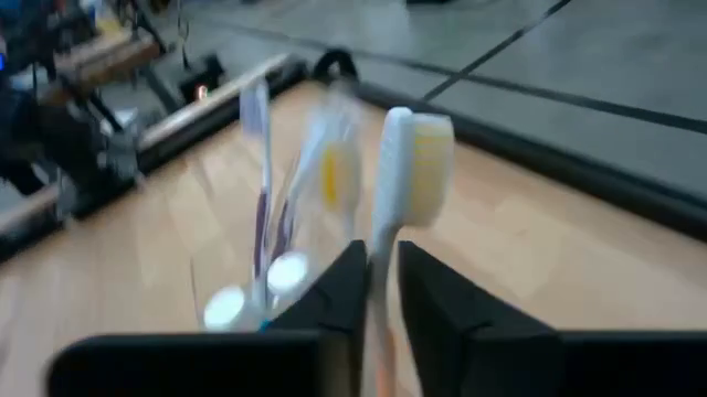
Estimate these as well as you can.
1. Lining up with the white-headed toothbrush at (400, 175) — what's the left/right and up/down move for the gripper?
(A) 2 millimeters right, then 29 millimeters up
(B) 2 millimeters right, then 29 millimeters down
(A) 2 millimeters right, then 29 millimeters up
